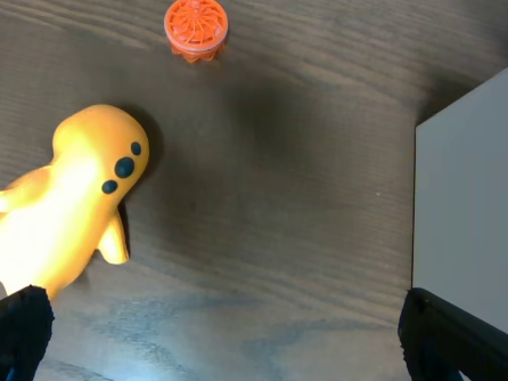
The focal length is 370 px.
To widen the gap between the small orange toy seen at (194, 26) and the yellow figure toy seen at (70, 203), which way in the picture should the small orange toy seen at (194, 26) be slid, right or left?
right
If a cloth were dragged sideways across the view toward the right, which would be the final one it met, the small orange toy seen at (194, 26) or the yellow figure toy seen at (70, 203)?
the small orange toy
